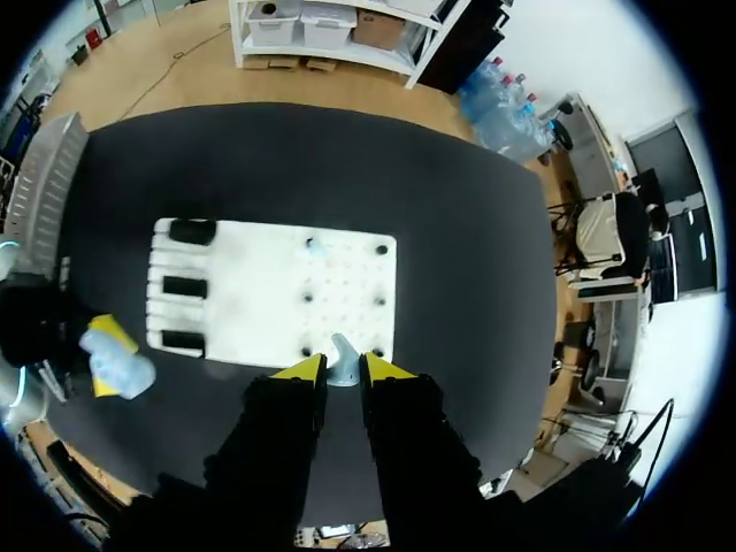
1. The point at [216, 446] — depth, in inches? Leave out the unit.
8.3
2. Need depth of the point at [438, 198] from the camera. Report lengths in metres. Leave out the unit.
0.317
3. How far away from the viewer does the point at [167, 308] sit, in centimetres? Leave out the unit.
21.6
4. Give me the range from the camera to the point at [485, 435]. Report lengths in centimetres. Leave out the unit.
29.4
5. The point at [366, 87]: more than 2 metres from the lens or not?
No
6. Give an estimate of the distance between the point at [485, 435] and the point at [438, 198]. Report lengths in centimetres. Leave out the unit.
39.6
